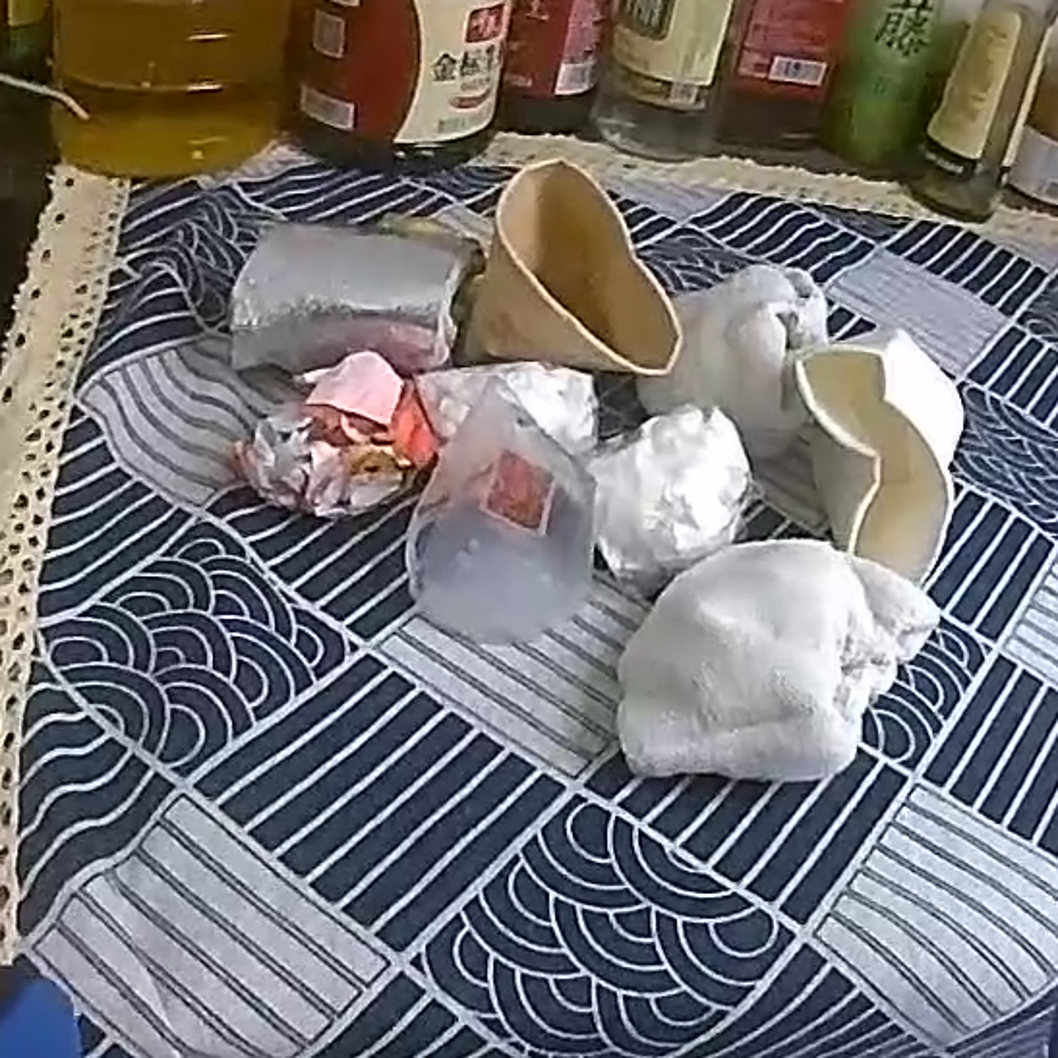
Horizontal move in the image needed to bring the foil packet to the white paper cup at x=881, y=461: right.
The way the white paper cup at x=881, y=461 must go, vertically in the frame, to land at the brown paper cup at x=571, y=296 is up.
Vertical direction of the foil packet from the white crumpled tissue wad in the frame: up
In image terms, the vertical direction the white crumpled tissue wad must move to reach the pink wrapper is up.
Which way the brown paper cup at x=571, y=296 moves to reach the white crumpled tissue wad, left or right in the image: right.
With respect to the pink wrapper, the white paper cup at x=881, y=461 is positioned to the right in the frame.
